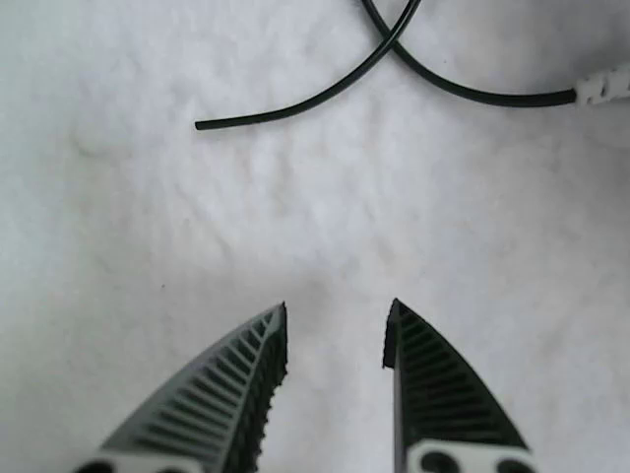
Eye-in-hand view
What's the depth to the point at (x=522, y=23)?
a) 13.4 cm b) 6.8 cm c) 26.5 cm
a) 13.4 cm
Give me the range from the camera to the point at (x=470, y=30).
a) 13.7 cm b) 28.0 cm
a) 13.7 cm
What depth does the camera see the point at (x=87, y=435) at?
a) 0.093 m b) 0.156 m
b) 0.156 m
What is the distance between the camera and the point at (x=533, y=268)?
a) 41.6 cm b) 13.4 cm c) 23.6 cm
b) 13.4 cm
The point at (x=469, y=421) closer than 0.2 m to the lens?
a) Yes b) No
a) Yes
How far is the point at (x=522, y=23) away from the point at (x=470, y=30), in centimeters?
1.5 cm
